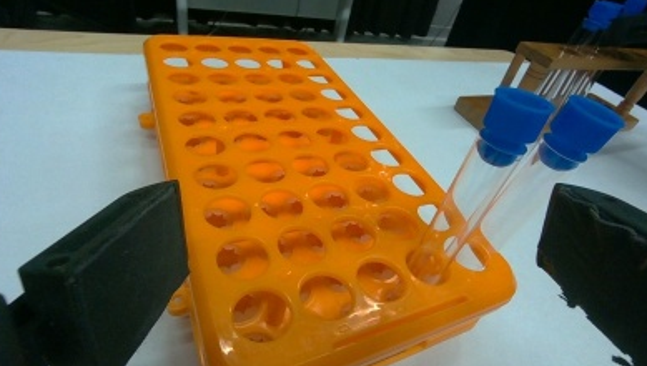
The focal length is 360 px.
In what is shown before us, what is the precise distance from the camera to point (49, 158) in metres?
0.211

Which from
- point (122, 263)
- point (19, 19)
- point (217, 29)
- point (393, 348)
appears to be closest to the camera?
point (122, 263)

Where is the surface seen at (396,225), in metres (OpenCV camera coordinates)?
(0.032, 0.019, 0.160)

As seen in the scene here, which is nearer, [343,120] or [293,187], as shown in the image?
[293,187]

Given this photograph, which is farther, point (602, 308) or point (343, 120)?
point (343, 120)

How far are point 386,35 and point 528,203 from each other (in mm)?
2617

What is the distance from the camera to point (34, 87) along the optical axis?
26.0 centimetres

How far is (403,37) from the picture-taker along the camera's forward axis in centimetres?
256.9

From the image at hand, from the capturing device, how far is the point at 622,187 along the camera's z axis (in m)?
0.322

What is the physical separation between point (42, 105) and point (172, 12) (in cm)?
201.6

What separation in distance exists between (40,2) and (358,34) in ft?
5.569

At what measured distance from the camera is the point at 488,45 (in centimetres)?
138.9

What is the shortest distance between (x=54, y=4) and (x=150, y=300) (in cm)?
200.6

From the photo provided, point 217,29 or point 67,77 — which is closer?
point 67,77

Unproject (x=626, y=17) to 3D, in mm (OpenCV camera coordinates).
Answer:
(263, -144, 308)

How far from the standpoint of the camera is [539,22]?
1194mm

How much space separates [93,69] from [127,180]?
0.145 metres

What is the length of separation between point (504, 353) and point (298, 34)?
2.243 m

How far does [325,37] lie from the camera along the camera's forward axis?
220.8 cm

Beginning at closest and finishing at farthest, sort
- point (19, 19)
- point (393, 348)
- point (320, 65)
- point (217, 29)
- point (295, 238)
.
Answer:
point (393, 348), point (295, 238), point (320, 65), point (19, 19), point (217, 29)

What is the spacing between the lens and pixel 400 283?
0.439 ft

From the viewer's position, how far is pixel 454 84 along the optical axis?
0.429 metres

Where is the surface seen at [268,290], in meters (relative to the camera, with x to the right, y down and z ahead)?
(-0.018, 0.036, 0.121)
